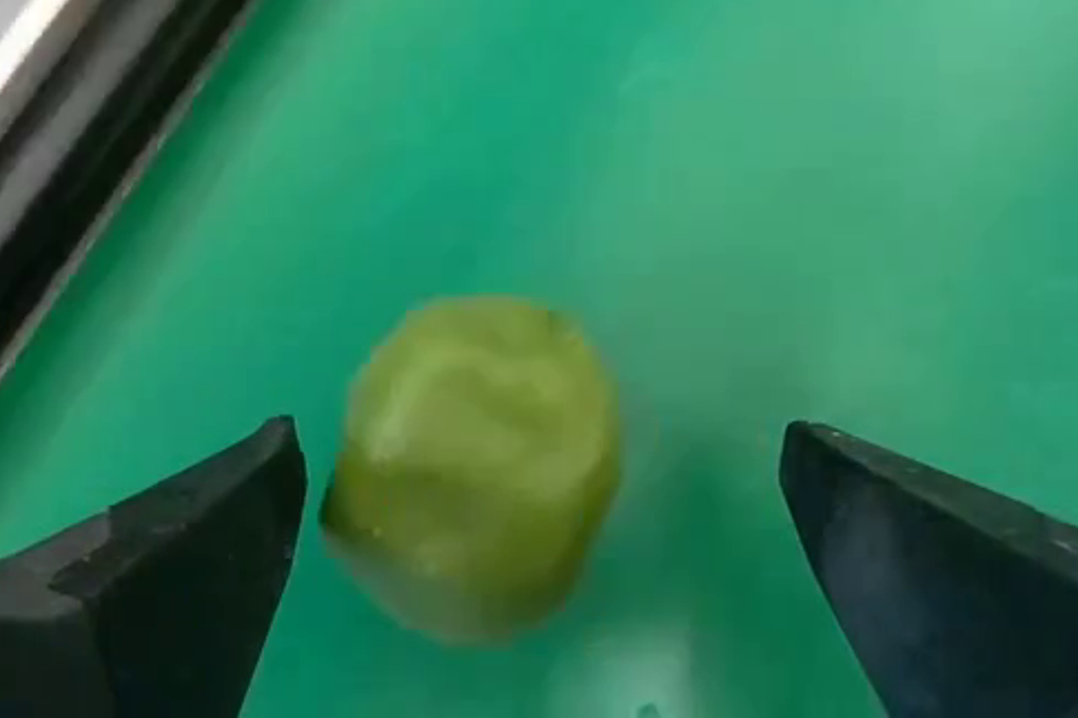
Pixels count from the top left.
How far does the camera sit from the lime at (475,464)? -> 101 mm.
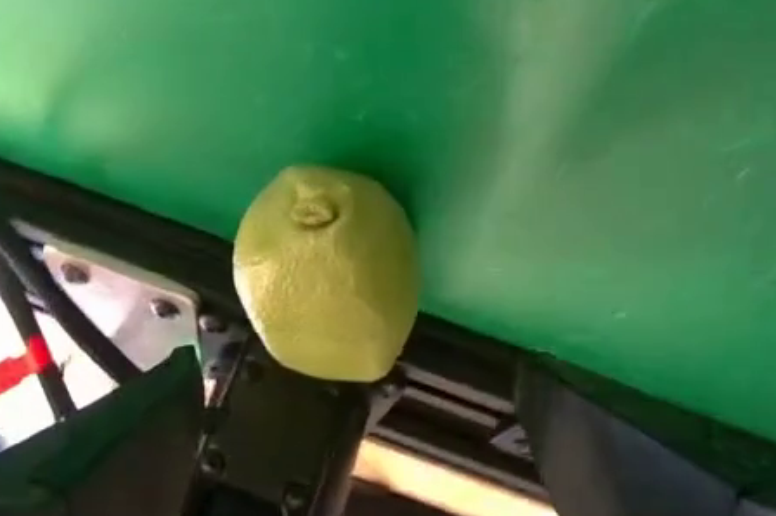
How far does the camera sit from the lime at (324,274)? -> 119 mm.
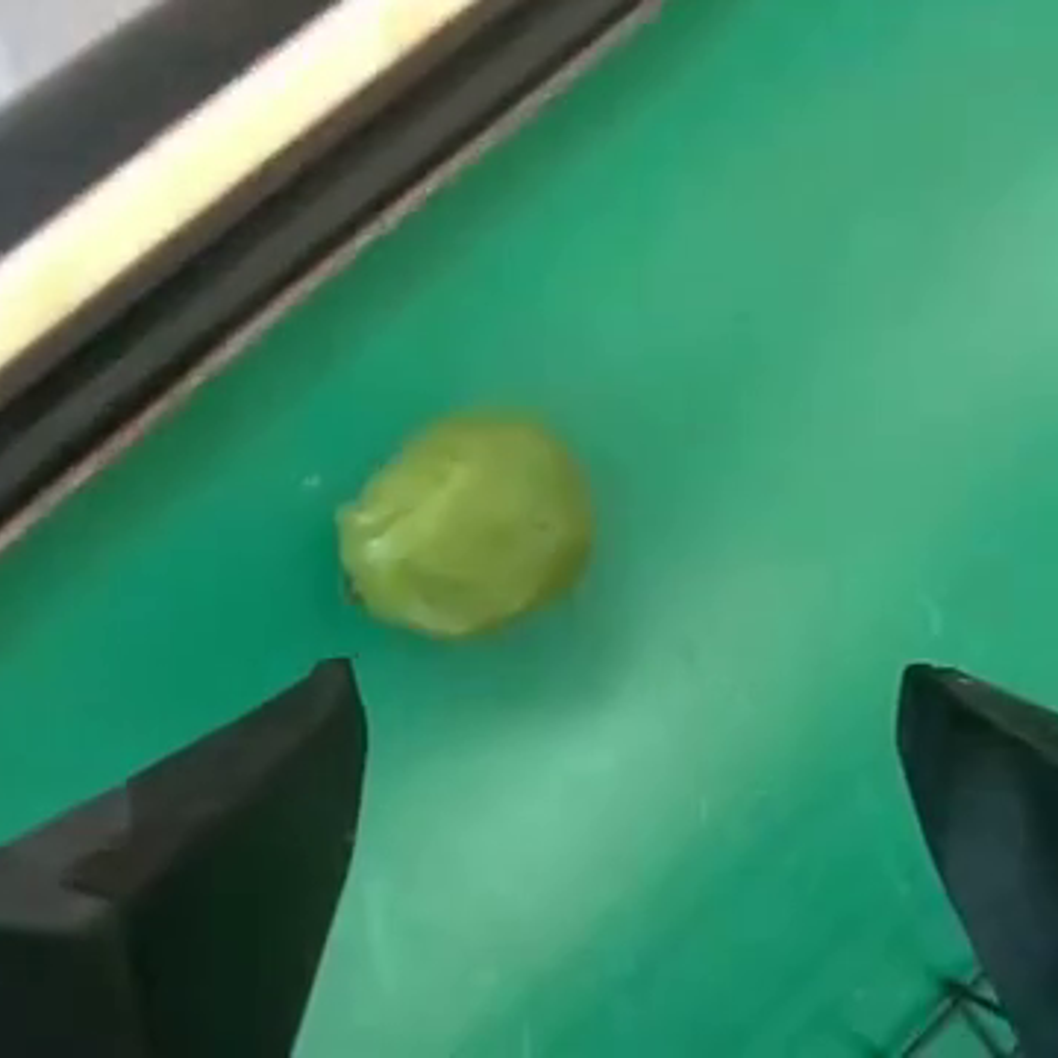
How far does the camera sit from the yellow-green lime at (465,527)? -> 178 mm.
